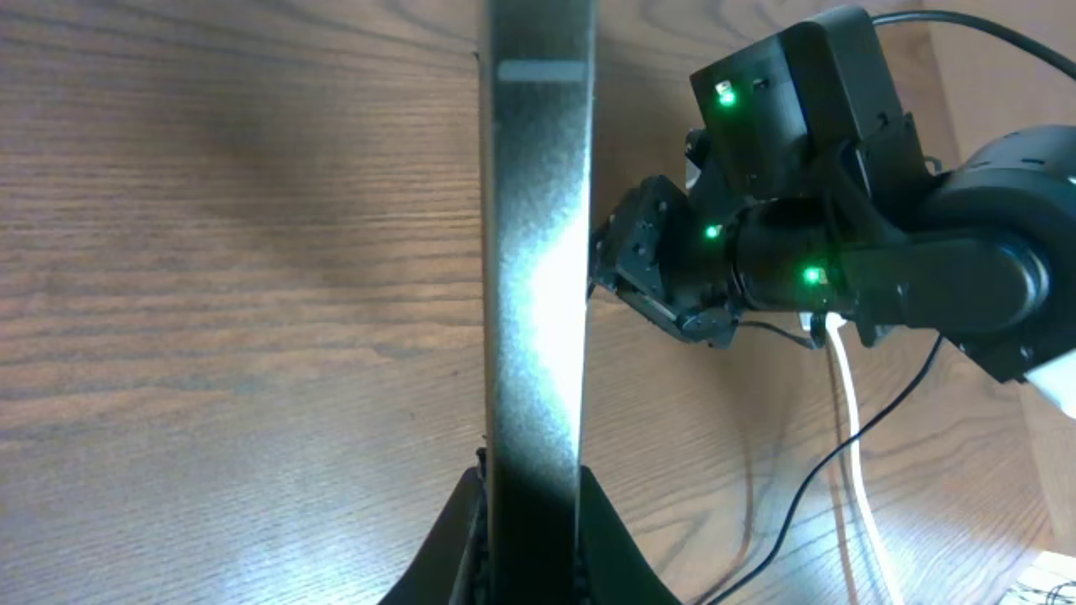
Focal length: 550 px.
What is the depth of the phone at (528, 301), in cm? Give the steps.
Actual span ~ 1.1 cm
Endpoints: (484, 300), (583, 303)
Span in the image = sqrt((583 - 484)**2 + (303 - 300)**2) = 99 px
Depth = focal length * actual span / span in the image = 550 * 1.1 / 99 = 6.1 cm
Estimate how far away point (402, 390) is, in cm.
34.0
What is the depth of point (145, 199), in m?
0.29
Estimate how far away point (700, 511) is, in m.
0.45
